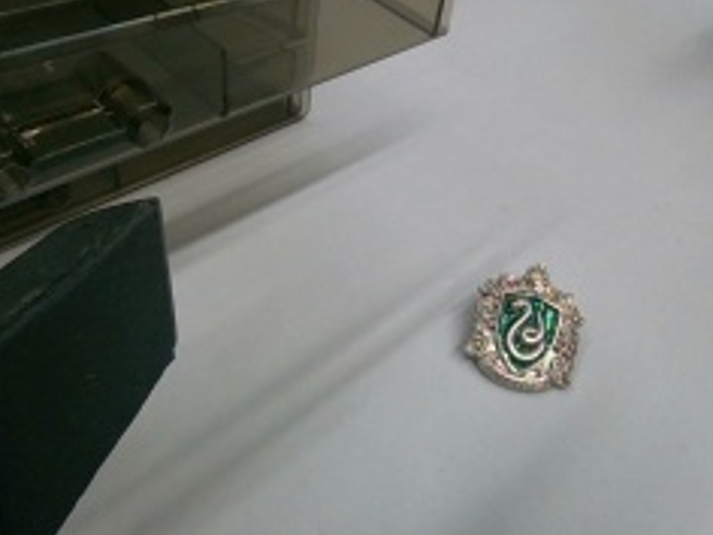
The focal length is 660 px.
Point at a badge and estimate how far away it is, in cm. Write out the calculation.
Location: (524, 330)
Opposite edges: (514, 387), (536, 268)
Apparent span = sqrt((536 - 514)^2 + (387 - 268)^2) = 121 px
Real span: about 3.8 cm
Distance = focal length * real span / apparent span = 660 * 3.8 / 121 = 20.7 cm
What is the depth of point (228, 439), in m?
0.168
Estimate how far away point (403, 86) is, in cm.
30.9
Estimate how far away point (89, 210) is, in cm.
21.5
